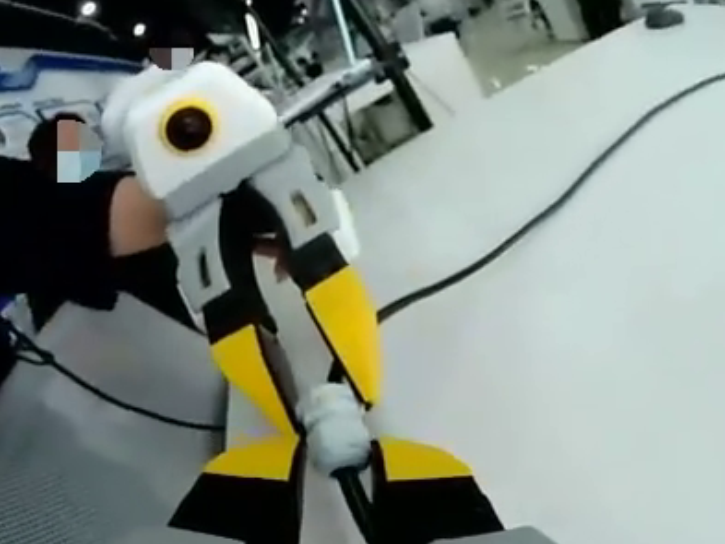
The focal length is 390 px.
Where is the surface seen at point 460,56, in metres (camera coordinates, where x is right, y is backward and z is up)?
(0.532, -1.752, 1.097)

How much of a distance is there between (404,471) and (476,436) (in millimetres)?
122

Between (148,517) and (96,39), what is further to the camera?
(96,39)

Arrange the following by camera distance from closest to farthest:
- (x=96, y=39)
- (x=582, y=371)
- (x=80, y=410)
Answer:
(x=582, y=371) → (x=80, y=410) → (x=96, y=39)

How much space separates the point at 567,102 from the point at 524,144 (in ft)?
0.406

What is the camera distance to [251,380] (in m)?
0.144

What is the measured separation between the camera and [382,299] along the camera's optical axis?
330mm

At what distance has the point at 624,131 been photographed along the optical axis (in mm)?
324

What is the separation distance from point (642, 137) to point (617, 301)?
0.217 m

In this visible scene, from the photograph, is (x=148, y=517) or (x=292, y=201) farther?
(x=148, y=517)

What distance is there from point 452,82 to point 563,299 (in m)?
1.864

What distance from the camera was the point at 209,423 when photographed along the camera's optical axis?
0.986 ft

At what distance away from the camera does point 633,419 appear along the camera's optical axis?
5.76 inches

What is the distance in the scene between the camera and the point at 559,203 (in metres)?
0.303

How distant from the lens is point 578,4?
243.5cm

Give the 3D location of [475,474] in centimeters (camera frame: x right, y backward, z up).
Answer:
(5.9, -17.3, -10.3)

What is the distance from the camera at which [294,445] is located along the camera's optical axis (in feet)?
0.333

